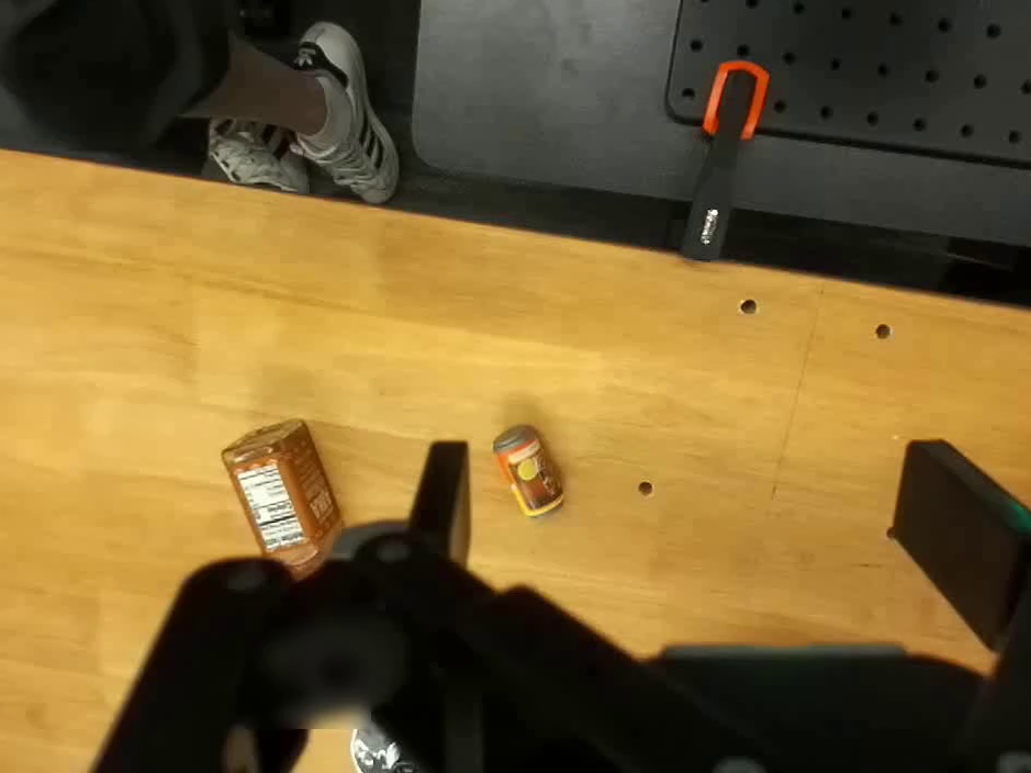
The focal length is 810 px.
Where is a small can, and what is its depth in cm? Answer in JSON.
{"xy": [526, 463], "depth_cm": 49.5}
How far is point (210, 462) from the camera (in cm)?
54.9
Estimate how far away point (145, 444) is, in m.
0.550
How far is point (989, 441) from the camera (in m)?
0.491
